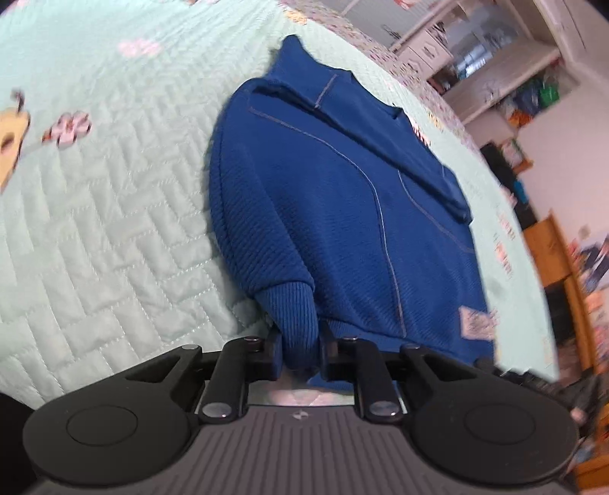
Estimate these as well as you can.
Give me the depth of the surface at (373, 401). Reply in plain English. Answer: Measured from the camera, the surface at (373, 401) is 0.063 m away.
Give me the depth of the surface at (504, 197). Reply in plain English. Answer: Measured from the camera, the surface at (504, 197) is 1.024 m away.
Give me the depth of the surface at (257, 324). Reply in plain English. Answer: Measured from the camera, the surface at (257, 324) is 0.168 m away.
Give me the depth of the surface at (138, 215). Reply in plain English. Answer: Measured from the camera, the surface at (138, 215) is 0.146 m away.
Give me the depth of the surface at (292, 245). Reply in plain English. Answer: Measured from the camera, the surface at (292, 245) is 0.169 m away.
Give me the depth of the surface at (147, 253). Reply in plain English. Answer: Measured from the camera, the surface at (147, 253) is 0.142 m away.
